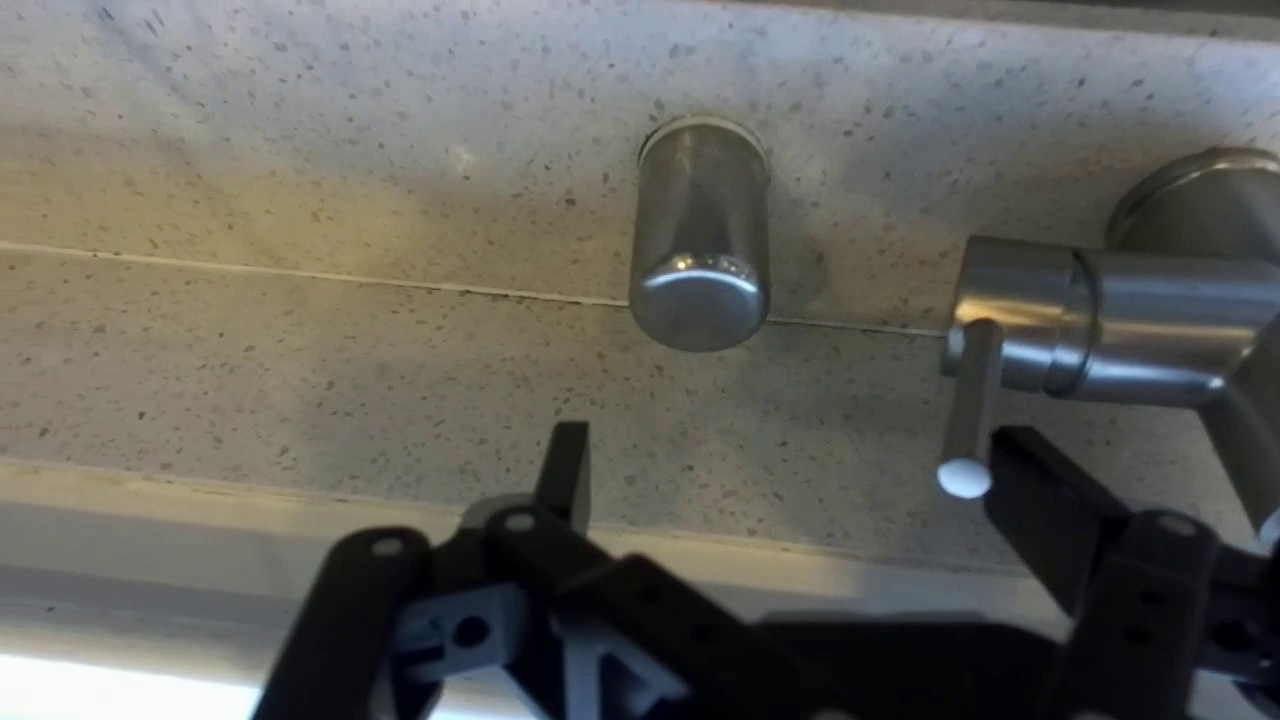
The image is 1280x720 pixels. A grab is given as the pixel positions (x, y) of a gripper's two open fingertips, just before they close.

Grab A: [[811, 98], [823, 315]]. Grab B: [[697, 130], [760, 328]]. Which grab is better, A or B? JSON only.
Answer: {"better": "B", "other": "misses"}

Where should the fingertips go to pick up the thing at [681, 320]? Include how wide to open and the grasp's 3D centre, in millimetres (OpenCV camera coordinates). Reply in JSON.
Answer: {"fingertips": [[601, 232], [804, 247]], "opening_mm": 65, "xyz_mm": [18, -39, 233]}

